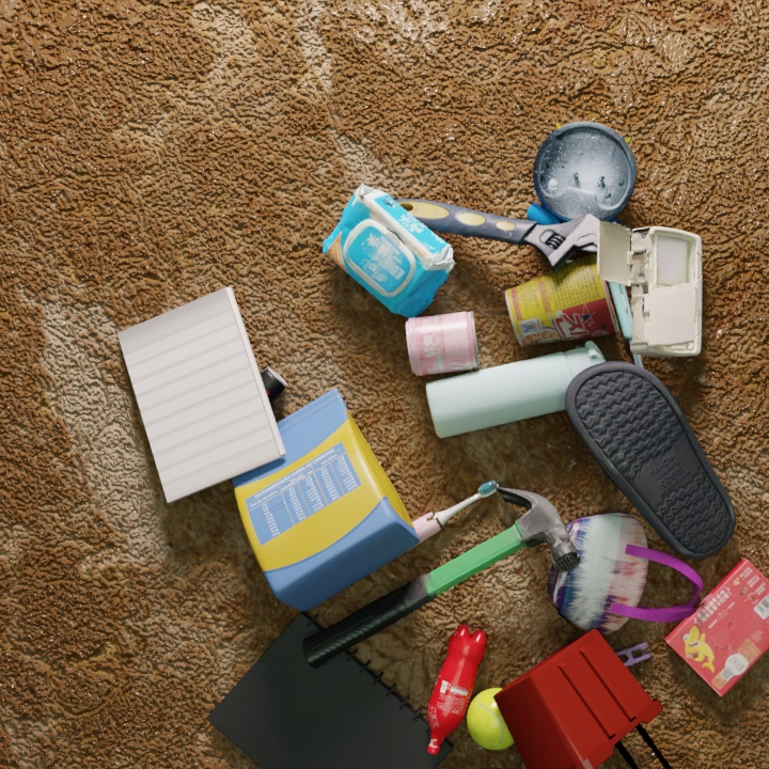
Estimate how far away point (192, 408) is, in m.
1.101
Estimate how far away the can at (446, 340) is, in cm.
110.7
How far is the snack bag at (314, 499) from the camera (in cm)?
108.8
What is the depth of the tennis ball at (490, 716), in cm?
108.9
